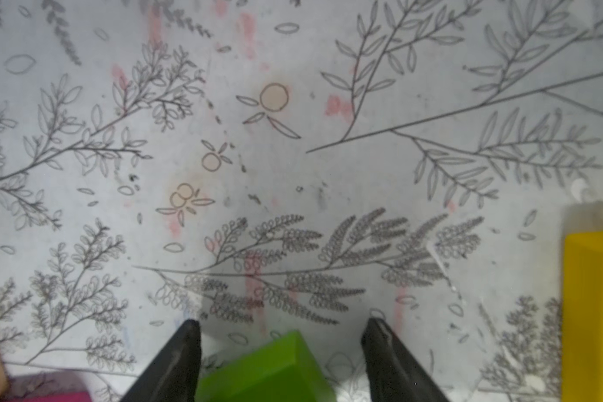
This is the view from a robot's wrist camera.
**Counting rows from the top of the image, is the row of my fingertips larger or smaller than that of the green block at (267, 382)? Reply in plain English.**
The row number is smaller for the fingertips.

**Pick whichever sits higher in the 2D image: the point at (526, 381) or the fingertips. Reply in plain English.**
The fingertips are higher in the 2D image.

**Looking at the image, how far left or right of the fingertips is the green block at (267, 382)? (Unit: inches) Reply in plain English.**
I'd say 0.2 inches to the left.

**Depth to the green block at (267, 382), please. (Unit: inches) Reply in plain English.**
About 3.4 inches from the camera.

